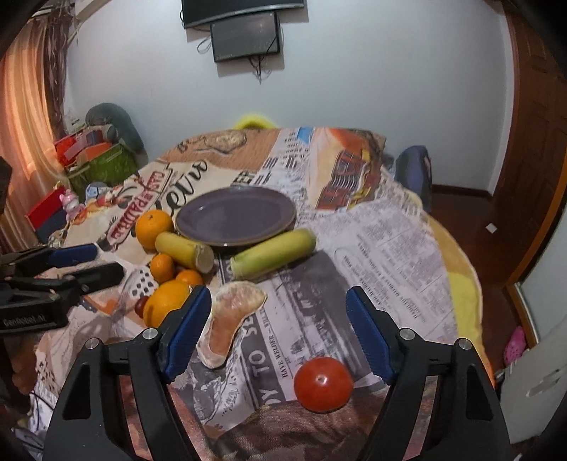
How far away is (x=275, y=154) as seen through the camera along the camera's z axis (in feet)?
1.815

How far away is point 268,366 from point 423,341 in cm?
15.2

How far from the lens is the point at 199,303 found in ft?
0.314

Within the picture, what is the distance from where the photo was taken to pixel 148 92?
3.626 feet

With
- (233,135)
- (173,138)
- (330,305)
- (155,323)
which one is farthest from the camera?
(173,138)

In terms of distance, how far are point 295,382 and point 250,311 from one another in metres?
0.092

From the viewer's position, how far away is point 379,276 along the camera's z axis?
24.3 cm

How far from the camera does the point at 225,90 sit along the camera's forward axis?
1136 millimetres

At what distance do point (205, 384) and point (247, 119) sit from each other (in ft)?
4.552

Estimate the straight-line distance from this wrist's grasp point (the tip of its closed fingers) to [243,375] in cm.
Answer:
10.2

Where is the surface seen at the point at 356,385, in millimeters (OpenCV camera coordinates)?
(71, 134, 152)

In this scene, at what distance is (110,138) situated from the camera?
44.75 inches

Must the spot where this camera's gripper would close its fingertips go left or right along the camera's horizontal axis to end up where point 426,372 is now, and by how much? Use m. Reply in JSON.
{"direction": "right", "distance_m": 0.047}

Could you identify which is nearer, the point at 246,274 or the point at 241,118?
the point at 246,274

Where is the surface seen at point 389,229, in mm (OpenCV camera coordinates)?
(170, -9, 300)

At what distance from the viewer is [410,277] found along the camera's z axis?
23.5 cm

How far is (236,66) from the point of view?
102.7 centimetres

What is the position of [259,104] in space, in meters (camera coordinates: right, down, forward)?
(-0.111, -0.809, 1.190)

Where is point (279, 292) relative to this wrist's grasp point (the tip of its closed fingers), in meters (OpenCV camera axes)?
(0.001, 0.028, 0.114)

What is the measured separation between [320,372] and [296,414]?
0.161 feet

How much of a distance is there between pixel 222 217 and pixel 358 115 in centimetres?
124.1

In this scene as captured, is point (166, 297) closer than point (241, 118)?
Yes

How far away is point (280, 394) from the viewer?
0.505 feet

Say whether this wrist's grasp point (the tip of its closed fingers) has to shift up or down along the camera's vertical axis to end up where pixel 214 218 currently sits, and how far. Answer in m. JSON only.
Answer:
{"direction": "up", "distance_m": 0.064}

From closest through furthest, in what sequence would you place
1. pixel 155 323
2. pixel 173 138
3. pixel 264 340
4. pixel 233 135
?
pixel 155 323 < pixel 264 340 < pixel 233 135 < pixel 173 138

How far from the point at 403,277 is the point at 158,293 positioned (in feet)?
0.894

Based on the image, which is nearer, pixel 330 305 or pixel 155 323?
pixel 155 323
